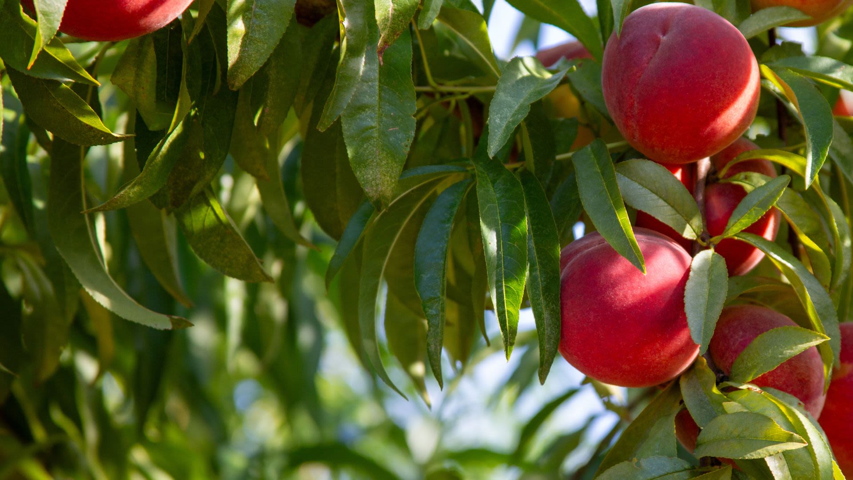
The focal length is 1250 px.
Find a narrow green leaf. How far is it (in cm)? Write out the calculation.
Position in the image: (378, 265)
Edges: (373, 367), (416, 188)
Apparent size = √((416 − 373)² + (367 − 188)²) = 184 px
True size ≈ 10.0 cm
Depth = focal length × true size ÷ apparent size = 1250 × 10.0 ÷ 184 = 67.9 cm
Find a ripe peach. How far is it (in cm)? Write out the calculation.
Position in the image: (626, 312)
Edges: (600, 235), (645, 385)
Apparent size = √((645 − 600)² + (385 − 235)²) = 157 px
True size ≈ 7.5 cm
Depth = focal length × true size ÷ apparent size = 1250 × 7.5 ÷ 157 = 59.7 cm
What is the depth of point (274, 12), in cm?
57.6
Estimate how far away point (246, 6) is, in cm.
57.3
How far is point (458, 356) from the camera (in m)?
0.837
